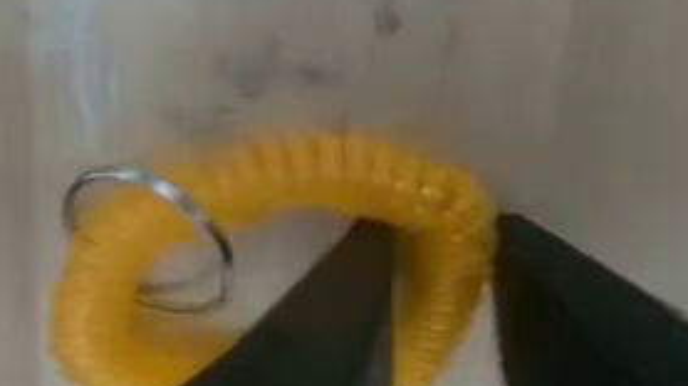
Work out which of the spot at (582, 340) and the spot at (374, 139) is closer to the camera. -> the spot at (582, 340)
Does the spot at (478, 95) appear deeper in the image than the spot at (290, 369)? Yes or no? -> yes
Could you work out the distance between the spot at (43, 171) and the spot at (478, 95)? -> 5.6 cm
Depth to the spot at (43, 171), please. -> 10.3 cm
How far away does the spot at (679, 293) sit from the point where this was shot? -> 11.3 cm
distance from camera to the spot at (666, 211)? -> 10.8 cm
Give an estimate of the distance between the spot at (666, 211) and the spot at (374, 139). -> 4.2 cm
